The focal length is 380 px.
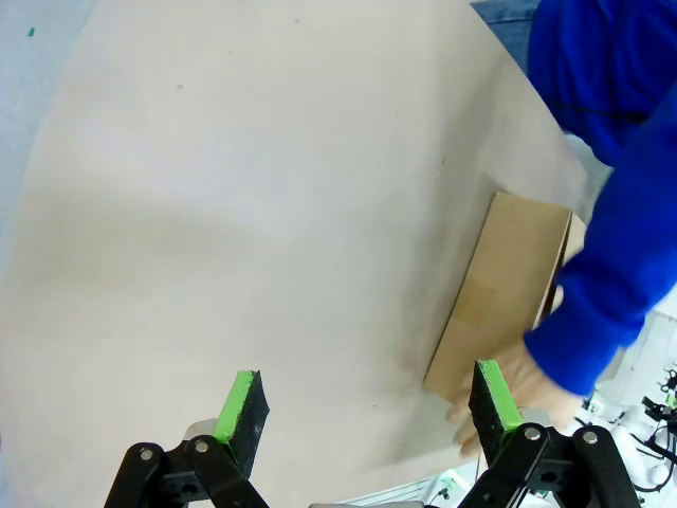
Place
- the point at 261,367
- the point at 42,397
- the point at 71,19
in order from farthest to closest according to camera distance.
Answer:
1. the point at 261,367
2. the point at 42,397
3. the point at 71,19

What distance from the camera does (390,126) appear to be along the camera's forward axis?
12.34 inches

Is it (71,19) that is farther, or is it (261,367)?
(261,367)

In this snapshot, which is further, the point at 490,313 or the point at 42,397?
the point at 490,313

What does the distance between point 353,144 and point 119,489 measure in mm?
278

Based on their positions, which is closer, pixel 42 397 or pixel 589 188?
pixel 42 397

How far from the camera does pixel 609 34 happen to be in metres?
0.367

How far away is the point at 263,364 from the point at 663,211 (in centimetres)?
37.4

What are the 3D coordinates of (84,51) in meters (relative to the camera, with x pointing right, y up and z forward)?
(-0.152, 0.124, 0.169)

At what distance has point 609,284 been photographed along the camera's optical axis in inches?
11.25

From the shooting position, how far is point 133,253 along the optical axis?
22.4 cm

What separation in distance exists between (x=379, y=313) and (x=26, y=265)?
301 millimetres

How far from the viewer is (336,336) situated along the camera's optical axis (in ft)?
1.129

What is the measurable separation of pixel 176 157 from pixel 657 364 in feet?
9.782

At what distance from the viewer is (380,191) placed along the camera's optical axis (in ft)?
1.072

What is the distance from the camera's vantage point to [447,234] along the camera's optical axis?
397 millimetres

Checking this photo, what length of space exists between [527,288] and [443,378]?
0.473 feet

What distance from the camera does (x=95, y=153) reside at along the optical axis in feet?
0.634

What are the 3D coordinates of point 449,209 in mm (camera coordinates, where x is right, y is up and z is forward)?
(114, 53, 386)

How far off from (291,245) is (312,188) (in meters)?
0.046

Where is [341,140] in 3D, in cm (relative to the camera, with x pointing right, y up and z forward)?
(0.1, 9.3, 29.0)

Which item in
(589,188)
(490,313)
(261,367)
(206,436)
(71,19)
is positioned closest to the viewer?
(206,436)

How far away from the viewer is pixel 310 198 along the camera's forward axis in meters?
0.290
